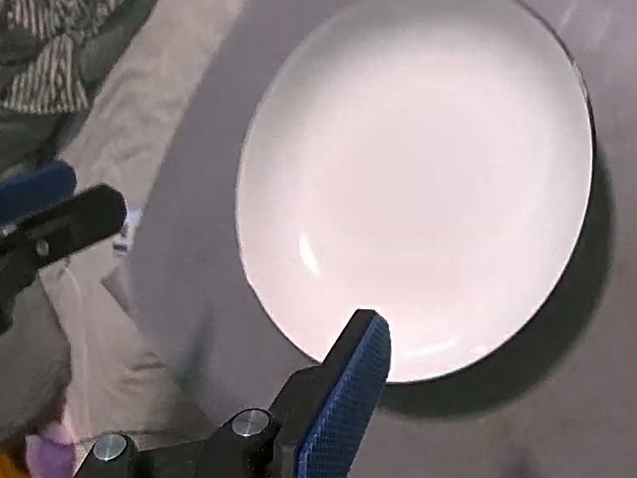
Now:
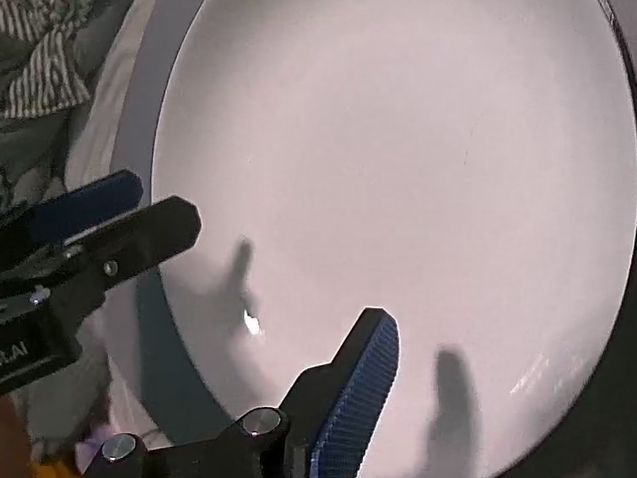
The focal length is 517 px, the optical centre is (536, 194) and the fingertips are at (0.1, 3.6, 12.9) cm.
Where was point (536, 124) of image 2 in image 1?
[528, 156]
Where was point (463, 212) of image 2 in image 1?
[464, 218]
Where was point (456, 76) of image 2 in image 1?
[473, 123]
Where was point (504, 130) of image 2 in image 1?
[504, 160]
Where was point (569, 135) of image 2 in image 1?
[549, 162]
